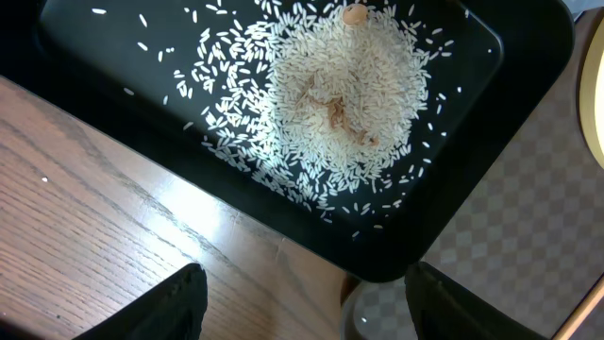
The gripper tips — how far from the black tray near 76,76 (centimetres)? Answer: ~18.0 centimetres
